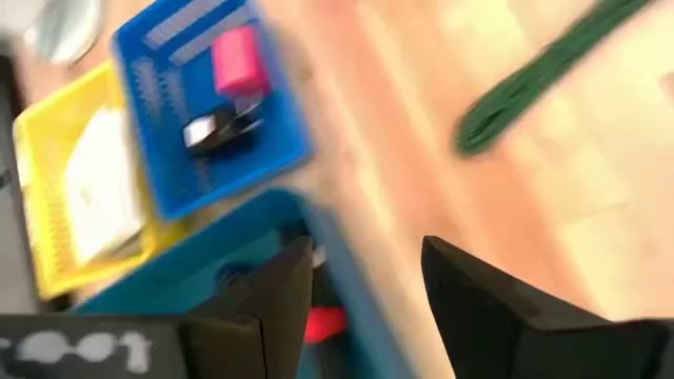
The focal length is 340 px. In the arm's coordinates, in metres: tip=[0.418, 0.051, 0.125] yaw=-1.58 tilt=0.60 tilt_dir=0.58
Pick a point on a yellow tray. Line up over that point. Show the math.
Yellow tray: pixel (50, 124)
Going straight down, the gripper lands at: (422, 245)
Gap right in the picture ≈ -0.296 m
Gap up in the picture ≈ 0.100 m
Picture right, in the arm's axes = (cos(yaw), sin(yaw)) = (cos(-1.58), sin(-1.58)) = (-0.009, -1.000)
Picture up, in the arm's axes = (-sin(yaw), cos(yaw)) = (1.000, -0.009)
Move = gap right × picture right + gap up × picture up = -0.296 × (-0.009, -1.000) + 0.100 × (1.000, -0.009) = (0.103, 0.295) m
New position = tip + move = (0.418, 0.051) + (0.103, 0.295) = (0.521, 0.346) m
Distance to move = √(0.103² + 0.295²) = 0.312 m
Lined up already (within 0.02 m)? 0.312 ≥ 0.02, so no
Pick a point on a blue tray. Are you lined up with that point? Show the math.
Blue tray: pixel (164, 38)
Going straight down, the gripper lands at: (422, 245)
Gap right in the picture ≈ -0.183 m
Gap up in the picture ≈ 0.159 m
Picture right, in the arm's axes = (cos(yaw), sin(yaw)) = (cos(-1.58), sin(-1.58)) = (-0.009, -1.000)
Picture up, in the arm's axes = (-sin(yaw), cos(yaw)) = (1.000, -0.009)
Move = gap right × picture right + gap up × picture up = -0.183 × (-0.009, -1.000) + 0.159 × (1.000, -0.009) = (0.161, 0.182) m
New position = tip + move = (0.418, 0.051) + (0.161, 0.182) = (0.579, 0.233) m
Distance to move = √(0.161² + 0.182²) = 0.243 m
Lined up (within 0.02 m)? 0.243 ≥ 0.02, so no
